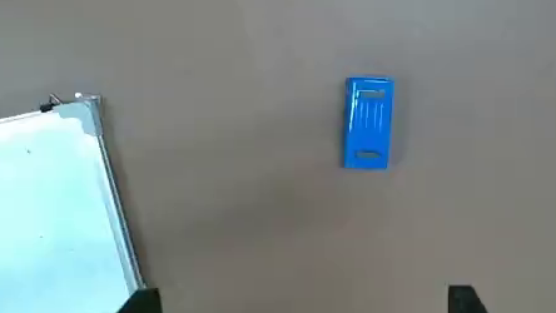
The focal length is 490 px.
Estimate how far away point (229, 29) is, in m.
0.593
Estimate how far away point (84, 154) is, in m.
0.602
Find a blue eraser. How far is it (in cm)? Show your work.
Pixel: (368, 93)
Endpoints: (367, 168), (370, 76)
Span in pixels = √((370 − 367)² + (168 − 76)²) = 92 px
True span ≈ 10.9 cm
Depth = focal length × true span ÷ span in pixels = 490 × 10.9 ÷ 92 = 58.1 cm
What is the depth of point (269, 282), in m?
0.635
